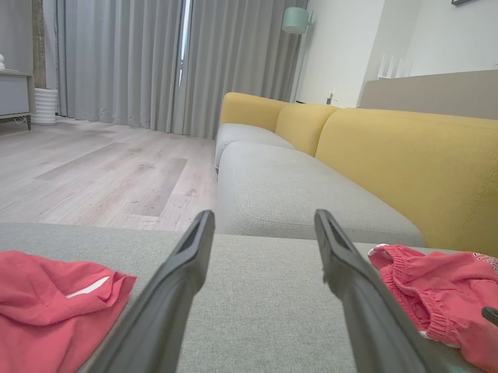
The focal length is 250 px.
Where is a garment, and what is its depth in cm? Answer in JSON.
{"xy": [26, 310], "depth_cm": 18.3}
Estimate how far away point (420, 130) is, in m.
0.857
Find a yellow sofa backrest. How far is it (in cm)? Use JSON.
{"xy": [466, 172], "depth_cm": 67.0}
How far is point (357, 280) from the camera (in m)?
0.073
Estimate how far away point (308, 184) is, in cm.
81.3
